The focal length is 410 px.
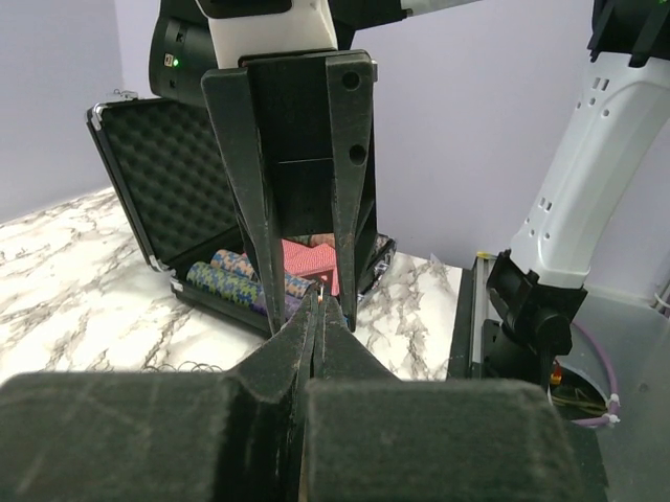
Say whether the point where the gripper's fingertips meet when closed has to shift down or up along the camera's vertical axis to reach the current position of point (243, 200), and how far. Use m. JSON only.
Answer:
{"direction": "up", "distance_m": 0.044}

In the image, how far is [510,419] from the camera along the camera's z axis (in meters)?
0.031

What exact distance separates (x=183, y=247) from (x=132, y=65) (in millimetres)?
465

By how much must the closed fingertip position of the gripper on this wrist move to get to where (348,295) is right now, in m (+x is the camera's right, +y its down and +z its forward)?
(0.011, -0.001, 0.037)

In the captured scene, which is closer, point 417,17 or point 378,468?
point 378,468

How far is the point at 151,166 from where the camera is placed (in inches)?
20.35

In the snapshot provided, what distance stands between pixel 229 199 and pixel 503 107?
1.453 feet

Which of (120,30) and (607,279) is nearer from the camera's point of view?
(607,279)

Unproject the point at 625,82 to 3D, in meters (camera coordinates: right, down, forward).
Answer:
(0.214, -0.129, 0.301)

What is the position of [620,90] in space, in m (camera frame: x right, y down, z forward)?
(0.212, -0.124, 0.304)

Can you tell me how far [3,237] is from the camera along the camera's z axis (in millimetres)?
608

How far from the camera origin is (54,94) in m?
0.686

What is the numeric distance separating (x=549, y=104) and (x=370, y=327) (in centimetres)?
42.3

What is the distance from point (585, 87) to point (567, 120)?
12.01 inches

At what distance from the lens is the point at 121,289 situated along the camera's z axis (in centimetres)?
53.4

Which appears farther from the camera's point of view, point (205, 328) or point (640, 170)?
point (640, 170)

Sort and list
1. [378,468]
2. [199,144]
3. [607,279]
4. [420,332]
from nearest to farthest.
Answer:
[378,468] < [420,332] < [199,144] < [607,279]

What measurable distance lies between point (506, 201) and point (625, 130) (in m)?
0.380

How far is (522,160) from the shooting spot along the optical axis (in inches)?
25.53

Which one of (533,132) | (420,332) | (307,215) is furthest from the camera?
(533,132)

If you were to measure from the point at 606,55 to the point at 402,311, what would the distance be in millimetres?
363

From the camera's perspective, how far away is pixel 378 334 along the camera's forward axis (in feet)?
1.698

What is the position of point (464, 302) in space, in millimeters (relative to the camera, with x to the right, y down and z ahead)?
(188, 70, 608)

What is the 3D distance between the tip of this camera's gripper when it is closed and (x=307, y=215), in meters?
0.084

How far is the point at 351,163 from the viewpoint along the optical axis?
18.4 cm

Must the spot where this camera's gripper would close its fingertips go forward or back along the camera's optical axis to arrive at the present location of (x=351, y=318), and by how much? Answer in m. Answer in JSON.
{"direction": "forward", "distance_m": 0.037}

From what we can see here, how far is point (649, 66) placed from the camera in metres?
0.290
